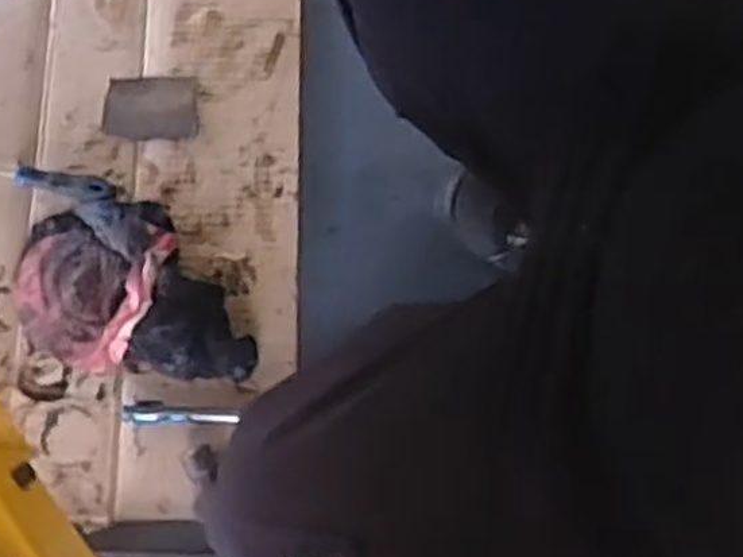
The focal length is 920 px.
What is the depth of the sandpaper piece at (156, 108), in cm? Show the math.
Edge pixels: (102, 109), (198, 108)
Physical size: about 10.0 cm
Size in the image = sqrt((198 - 102)^2 + (109 - 108)^2) = 96 px
Depth = focal length * physical size / size in the image = 920 * 10.0 / 96 = 95.8 cm
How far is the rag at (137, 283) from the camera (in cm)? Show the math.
Edge pixels: (27, 337), (254, 338)
Physical size: about 21.9 cm
Size in the image = sqrt((254 - 27)^2 + (338 - 337)^2) = 227 px
Depth = focal length * physical size / size in the image = 920 * 21.9 / 227 = 88.8 cm
